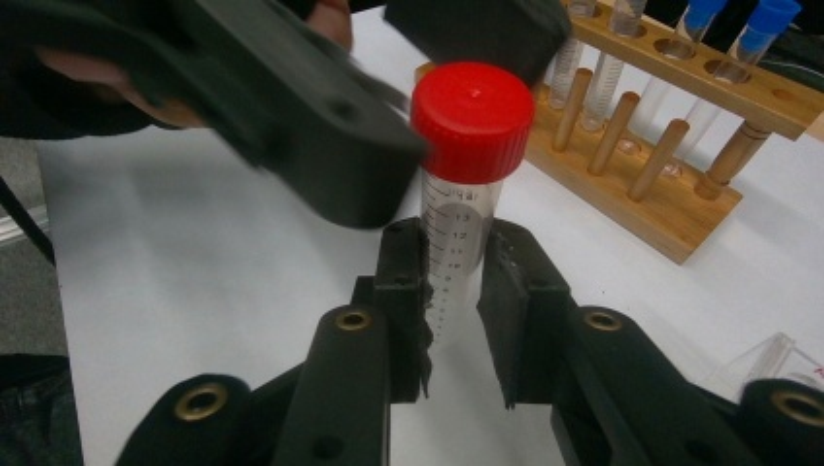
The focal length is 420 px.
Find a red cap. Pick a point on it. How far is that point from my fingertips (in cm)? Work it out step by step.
Where the fingertips would meet: at (444, 265), depth ≈ 11.2 cm
Red cap: at (473, 107), depth ≈ 6.1 cm
Forward = object depth - fingertip depth = 6.1 - 11.2 = -5.1 cm
Right of the fingertips ≈ 0.0 cm
Down from the fingertips ≈ -2.6 cm
Straight-line distance = sqrt(forward^2 + right^2 + down^2) = sqrt((-5.1)^2 + 0.0^2 + (-2.6)^2) = 5.7 cm
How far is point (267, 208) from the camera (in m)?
0.272
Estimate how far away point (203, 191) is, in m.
0.280
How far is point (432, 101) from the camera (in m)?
0.061
